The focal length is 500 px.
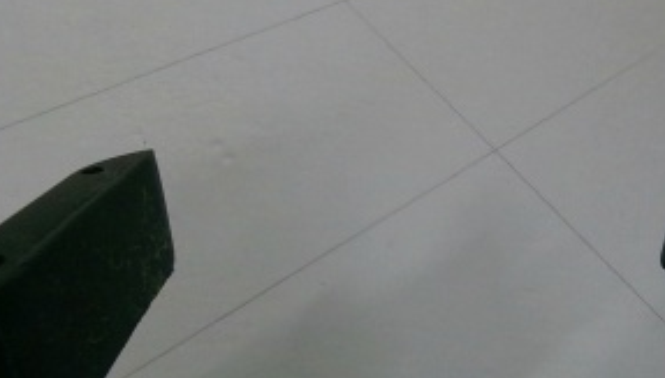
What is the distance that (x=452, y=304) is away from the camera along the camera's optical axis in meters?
0.144

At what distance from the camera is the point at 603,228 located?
16.0cm

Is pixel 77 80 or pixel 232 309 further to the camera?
pixel 77 80

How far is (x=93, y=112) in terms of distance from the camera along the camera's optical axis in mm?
177

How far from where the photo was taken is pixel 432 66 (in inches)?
7.75

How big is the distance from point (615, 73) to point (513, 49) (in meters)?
0.044

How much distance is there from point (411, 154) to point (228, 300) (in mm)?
77

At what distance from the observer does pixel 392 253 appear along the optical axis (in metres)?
0.153

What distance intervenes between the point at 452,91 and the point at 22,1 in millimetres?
166

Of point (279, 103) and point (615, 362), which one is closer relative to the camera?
point (615, 362)

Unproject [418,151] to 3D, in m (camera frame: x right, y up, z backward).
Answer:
(0.030, 0.013, -0.174)

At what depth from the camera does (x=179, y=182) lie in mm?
164

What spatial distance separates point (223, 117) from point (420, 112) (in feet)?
0.228

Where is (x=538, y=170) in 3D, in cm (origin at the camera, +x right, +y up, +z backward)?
(7.3, 0.7, -17.2)

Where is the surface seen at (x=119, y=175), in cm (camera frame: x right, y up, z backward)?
(-3.2, 0.2, -8.0)

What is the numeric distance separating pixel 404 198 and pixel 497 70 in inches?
2.90

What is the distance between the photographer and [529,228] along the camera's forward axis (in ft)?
0.521

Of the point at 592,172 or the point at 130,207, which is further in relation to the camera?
the point at 592,172

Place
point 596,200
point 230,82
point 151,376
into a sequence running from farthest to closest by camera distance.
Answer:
point 230,82
point 596,200
point 151,376

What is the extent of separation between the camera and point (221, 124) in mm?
177

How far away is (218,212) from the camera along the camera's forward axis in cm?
15.8

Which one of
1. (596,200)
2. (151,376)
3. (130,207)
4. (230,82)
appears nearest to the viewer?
(130,207)

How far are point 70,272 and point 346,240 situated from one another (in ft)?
0.311
